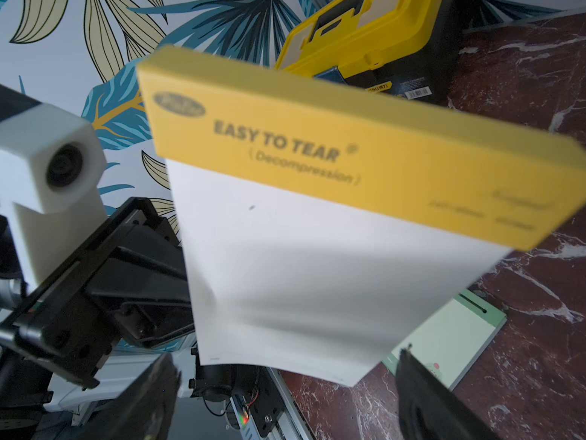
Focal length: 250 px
**How far do I need to slide sideways to line up with the yellow back cover located at (491, 180), in centimetres? No need to be exact.**
4 centimeters right

**How far into the scene is the yellow back cover located at (491, 180), counting from the camera, in centimetres? No need to be exact.**
5 centimeters

**In its own camera frame, must the tool tip rise or drop to point straight at the yellow back cover located at (491, 180)?**
Up

